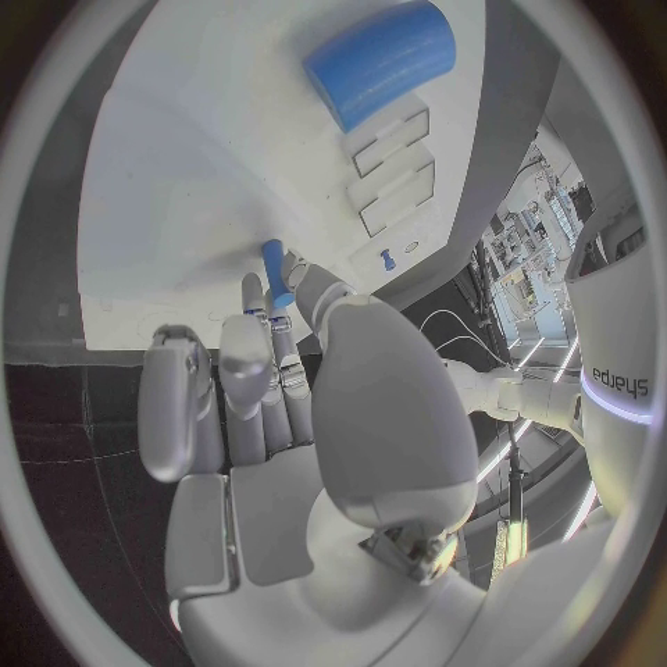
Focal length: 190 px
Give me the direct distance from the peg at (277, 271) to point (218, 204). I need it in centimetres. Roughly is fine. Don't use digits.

five centimetres

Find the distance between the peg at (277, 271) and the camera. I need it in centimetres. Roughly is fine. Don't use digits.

twelve centimetres

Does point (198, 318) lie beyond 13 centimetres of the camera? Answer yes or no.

yes

